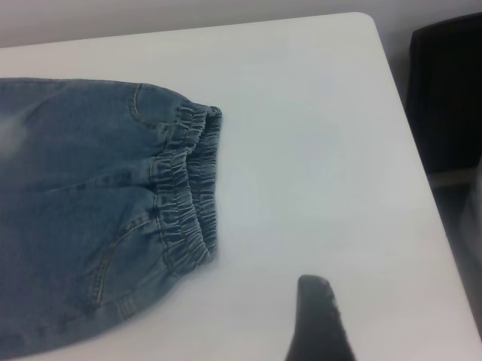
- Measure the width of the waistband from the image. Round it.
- 6 cm
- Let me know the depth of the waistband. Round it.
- 49 cm
